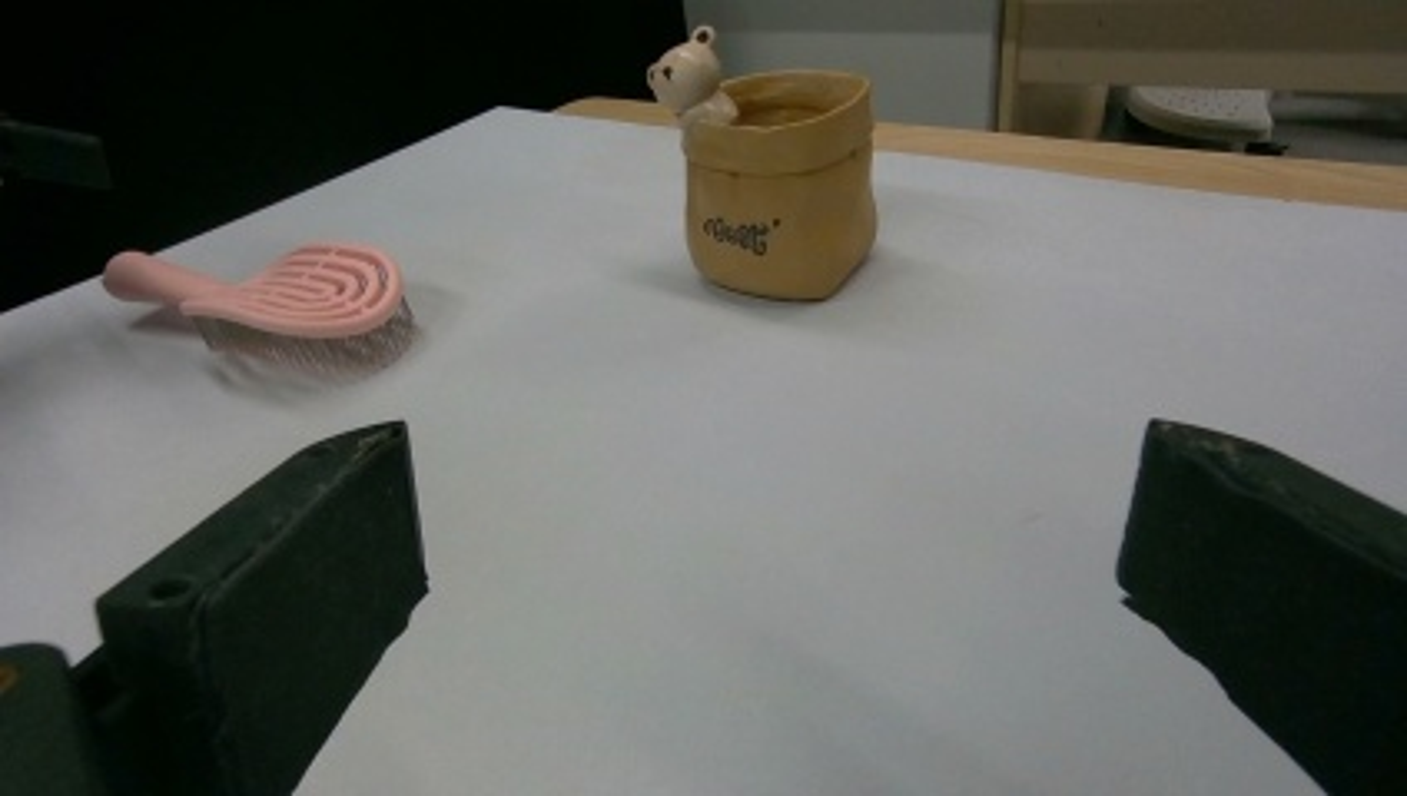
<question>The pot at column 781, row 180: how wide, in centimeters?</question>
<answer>7.5</answer>
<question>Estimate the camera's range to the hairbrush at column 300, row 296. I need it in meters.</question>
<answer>0.336</answer>
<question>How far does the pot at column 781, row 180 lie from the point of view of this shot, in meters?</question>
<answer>0.276</answer>
